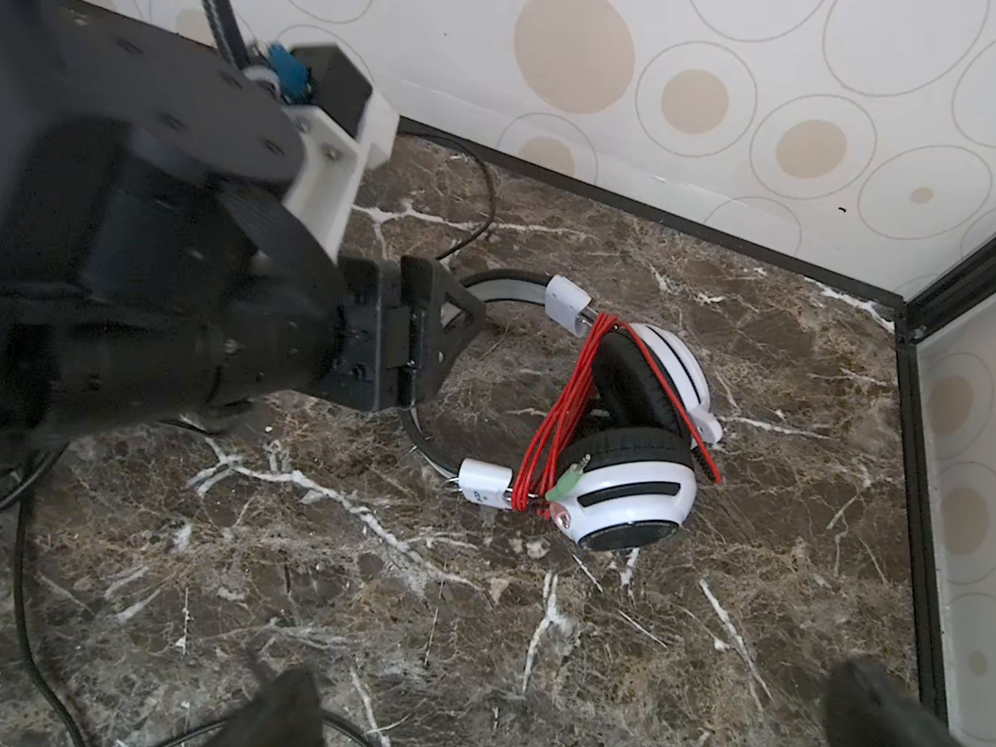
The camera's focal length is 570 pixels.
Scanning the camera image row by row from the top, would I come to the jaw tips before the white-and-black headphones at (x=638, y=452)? No.
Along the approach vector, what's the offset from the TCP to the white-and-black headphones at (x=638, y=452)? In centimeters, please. Roughly 22.3 centimeters.
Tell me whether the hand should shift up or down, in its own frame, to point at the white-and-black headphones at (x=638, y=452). Down.
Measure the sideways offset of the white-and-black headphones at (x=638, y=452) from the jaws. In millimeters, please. Right: 40 millimeters.
